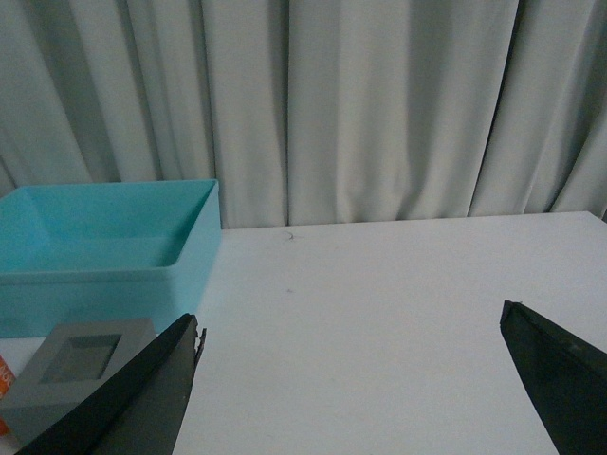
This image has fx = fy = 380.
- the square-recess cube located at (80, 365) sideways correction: 213 millimeters left
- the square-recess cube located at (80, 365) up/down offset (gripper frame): 207 millimeters down
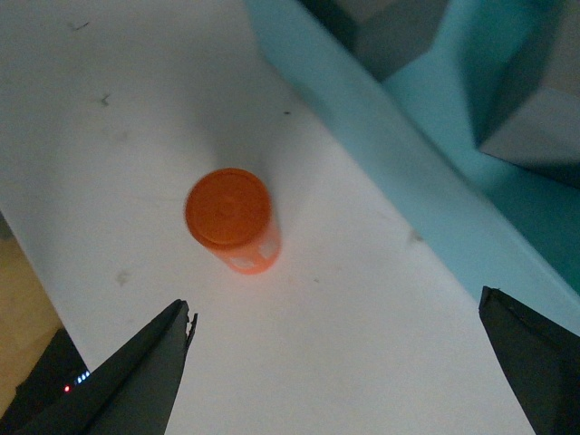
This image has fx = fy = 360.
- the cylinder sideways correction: 38 millimeters left
